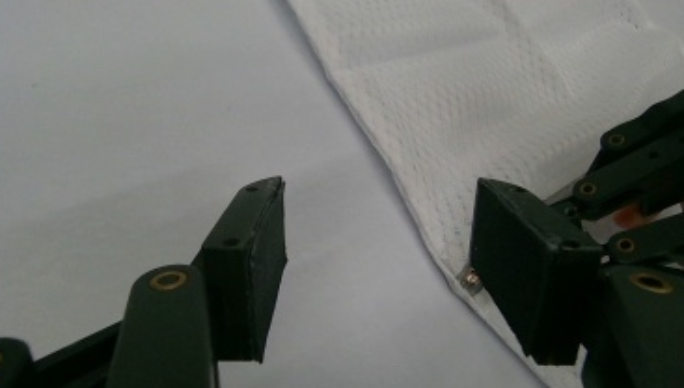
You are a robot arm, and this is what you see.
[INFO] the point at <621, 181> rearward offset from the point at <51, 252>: 39 mm
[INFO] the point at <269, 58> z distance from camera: 184 mm
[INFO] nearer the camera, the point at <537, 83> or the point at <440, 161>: The point at <440, 161>
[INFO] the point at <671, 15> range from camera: 338 mm
